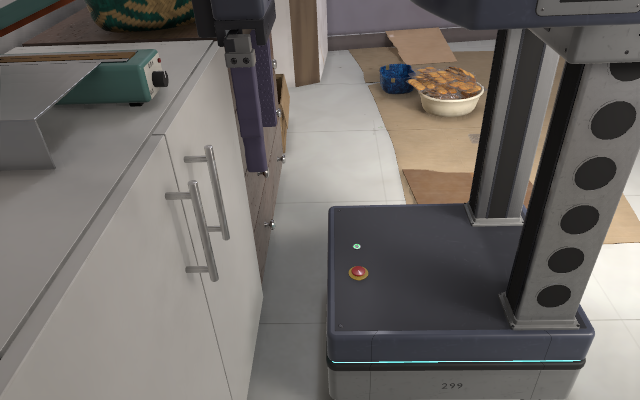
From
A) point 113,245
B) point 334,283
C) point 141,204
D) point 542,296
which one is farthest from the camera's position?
point 334,283

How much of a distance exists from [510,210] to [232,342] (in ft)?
2.588

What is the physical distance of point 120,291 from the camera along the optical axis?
48.0 centimetres

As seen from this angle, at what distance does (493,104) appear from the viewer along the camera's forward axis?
110.7 centimetres

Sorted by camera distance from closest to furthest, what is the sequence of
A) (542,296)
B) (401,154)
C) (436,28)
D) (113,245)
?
(113,245)
(542,296)
(401,154)
(436,28)

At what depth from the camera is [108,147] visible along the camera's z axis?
585 millimetres

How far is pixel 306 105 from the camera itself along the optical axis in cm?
261.5

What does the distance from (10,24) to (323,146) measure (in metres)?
1.641

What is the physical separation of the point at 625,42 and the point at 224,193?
0.687m

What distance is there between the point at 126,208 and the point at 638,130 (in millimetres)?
747

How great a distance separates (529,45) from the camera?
101.6cm

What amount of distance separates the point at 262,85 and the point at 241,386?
0.770 m

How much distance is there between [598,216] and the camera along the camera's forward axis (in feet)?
2.749

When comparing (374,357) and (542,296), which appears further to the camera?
(374,357)

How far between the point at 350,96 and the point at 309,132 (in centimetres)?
48.0

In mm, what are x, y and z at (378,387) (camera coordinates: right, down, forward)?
(134, 430, 1096)

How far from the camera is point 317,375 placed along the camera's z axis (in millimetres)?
1227

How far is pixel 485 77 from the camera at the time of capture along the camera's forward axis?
282.8 cm

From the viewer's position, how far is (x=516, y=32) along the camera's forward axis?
1002 mm

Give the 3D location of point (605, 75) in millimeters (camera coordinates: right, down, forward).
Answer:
(414, -181, 693)

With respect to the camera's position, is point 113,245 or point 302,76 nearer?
point 113,245

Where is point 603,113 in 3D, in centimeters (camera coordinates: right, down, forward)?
(43.1, -13.2, 72.7)

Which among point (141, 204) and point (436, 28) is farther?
point (436, 28)
